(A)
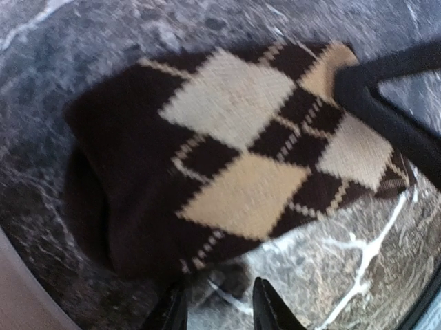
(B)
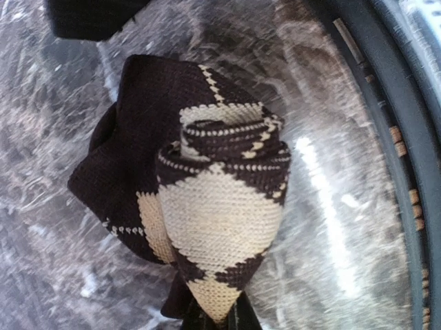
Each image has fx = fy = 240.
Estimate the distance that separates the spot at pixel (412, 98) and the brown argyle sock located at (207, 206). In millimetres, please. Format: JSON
{"result_mm": 127}

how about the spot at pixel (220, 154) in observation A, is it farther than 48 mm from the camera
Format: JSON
{"result": true}

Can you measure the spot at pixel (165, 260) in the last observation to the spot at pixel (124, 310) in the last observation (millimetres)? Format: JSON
{"result_mm": 52}

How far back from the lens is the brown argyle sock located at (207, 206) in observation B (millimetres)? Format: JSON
{"result_mm": 61}

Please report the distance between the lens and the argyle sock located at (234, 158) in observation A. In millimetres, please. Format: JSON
{"result_mm": 83}

